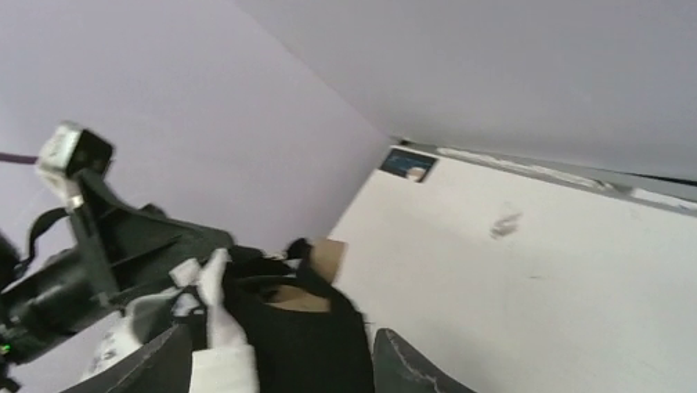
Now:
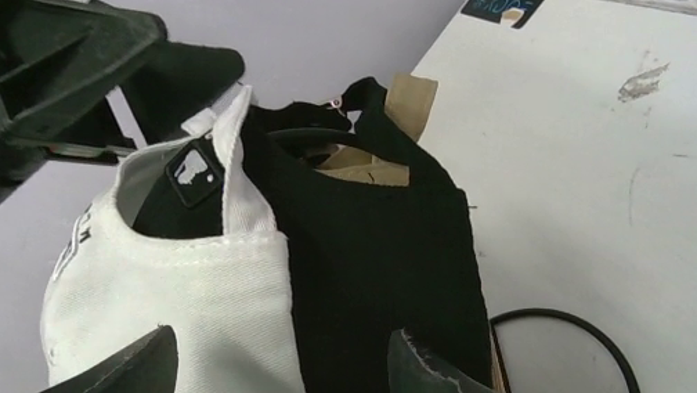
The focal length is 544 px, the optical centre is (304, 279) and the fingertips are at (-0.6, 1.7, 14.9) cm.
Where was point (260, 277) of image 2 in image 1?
[236, 374]
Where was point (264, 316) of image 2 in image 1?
out of view
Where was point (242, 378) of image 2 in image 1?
out of view
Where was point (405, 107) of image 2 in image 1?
[325, 259]
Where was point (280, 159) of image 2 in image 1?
[244, 297]
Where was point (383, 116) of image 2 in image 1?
[310, 266]
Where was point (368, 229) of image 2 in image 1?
[305, 340]
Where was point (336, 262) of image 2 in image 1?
[285, 363]
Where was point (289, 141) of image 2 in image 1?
[250, 285]
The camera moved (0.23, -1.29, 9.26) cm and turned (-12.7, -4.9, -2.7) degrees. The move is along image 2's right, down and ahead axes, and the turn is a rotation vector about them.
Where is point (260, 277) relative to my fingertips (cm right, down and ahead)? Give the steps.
Same point in image 1: (236, 374)
Lens distortion: small
With the camera's turn undone = (236, 374) rotated by (12.7, 4.9, 2.7) degrees = (282, 250)
Disparity in y = 250 − 277 = -27 px
Pixels from centre = 250 − 279 = -29 px
Depth = (focal length × move down − pixels from centre × move ahead) ÷ disparity = (544 × (-1.29) − (-29) × 9.26) ÷ (-27) = (-701.76 − (-268.54)) ÷ (-27) = -433.22 ÷ (-27) = 16.0 cm
Right of the camera = (x − centre x) × depth ÷ focal length = (260 − 304) × 16.0 ÷ 544 = -1.3 cm
Down from the camera = (y − centre y) × depth ÷ focal length = (277 − 279) × 16.0 ÷ 544 = -0.1 cm
From the fingertips = (right, down, depth) − fingertips = (-1.3, -0.1, 16.0) − (-0.6, 1.7, 14.9) = (-0.7, -1.8, 1.1) cm
Would closing now pinch that exact spot? no
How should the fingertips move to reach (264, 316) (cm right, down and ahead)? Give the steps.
Same point in image 1: out of view, so can't triangulate
Estimated depth ≈ 16.0 cm
Right of the camera = (x − centre x) × depth ÷ focal length = (264 − 304) × 16.0 ÷ 544 = -1.2 cm
Down from the camera = (y − centre y) × depth ÷ focal length = (316 − 279) × 16.0 ÷ 544 = 1.1 cm
From the fingertips = (right, down, depth) − fingertips = (-1.2, 1.1, 16.0) − (-0.6, 1.7, 14.9) = (-0.6, -0.6, 1.1) cm
Would closing now pinch that exact spot? maybe
